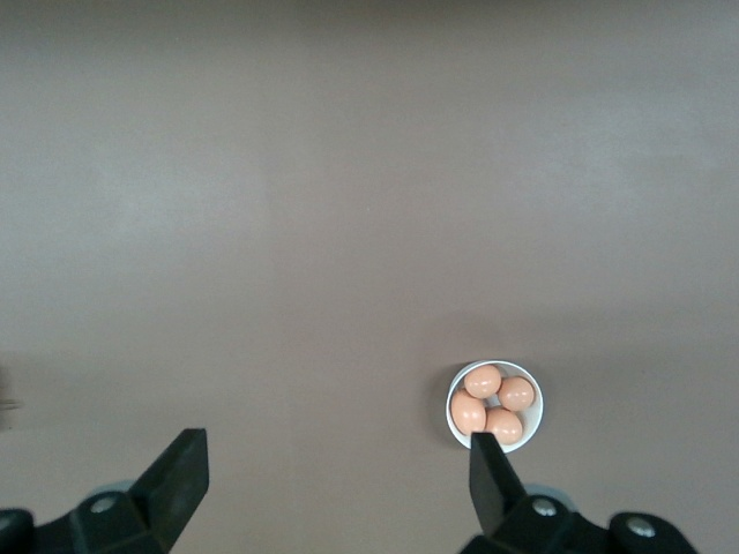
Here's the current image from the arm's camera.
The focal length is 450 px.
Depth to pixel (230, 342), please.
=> About 575 millimetres from the camera.
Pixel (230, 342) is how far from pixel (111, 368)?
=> Somewhere around 161 millimetres.
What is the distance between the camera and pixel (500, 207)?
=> Approximately 562 millimetres.
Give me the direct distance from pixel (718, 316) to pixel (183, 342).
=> Close to 698 millimetres.
